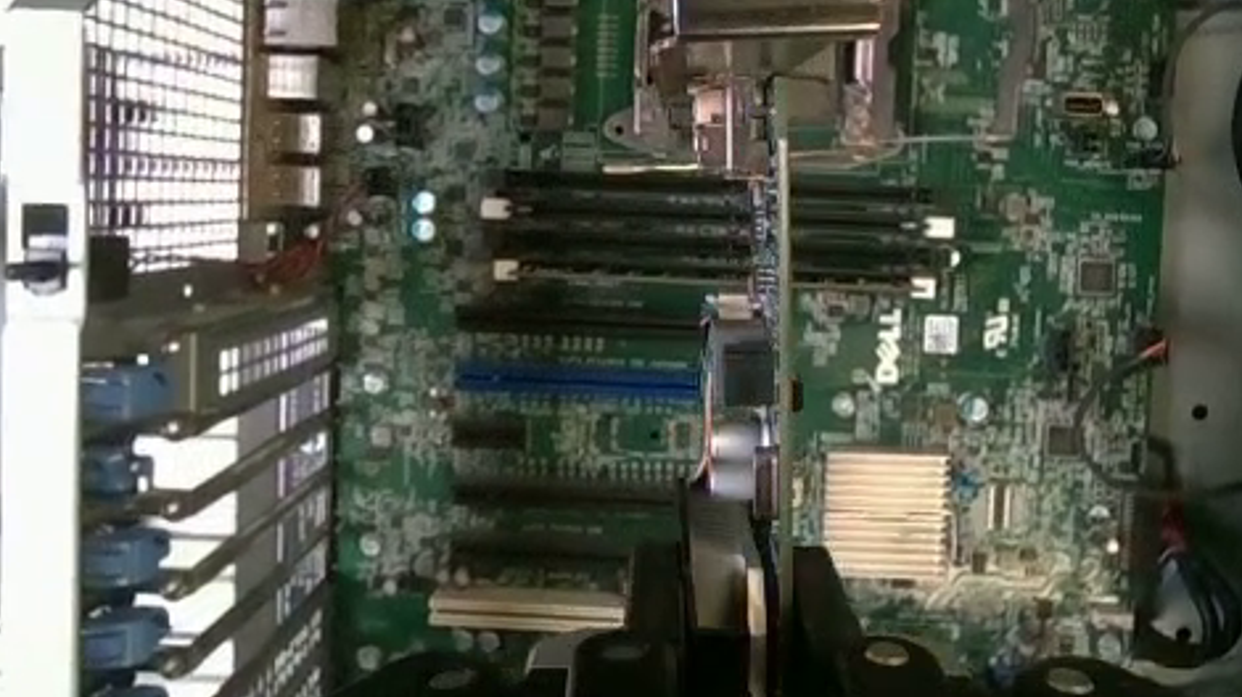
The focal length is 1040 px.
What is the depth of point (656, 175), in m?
0.36
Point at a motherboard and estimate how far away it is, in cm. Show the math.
Location: (545, 220)
Opposite edges: (323, 225), (1158, 232)
Span in pixels = sqrt((1158 - 323)**2 + (232 - 225)**2) = 835 px
Actual span ~ 28.6 cm
Depth = focal length * actual span / span in pixels = 1040 * 28.6 / 835 = 35.6 cm
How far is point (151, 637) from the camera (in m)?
0.25
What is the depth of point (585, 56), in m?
0.36
